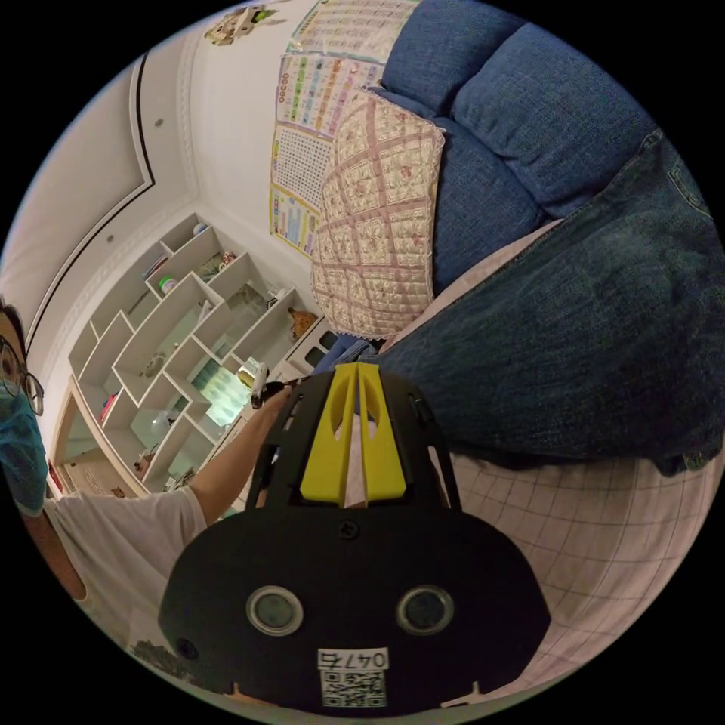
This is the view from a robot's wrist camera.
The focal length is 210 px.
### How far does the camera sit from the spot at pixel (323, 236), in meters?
roughly 0.968 m

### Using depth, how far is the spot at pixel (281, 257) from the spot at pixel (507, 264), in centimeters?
roughly 236.6 cm

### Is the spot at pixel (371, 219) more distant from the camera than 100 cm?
no

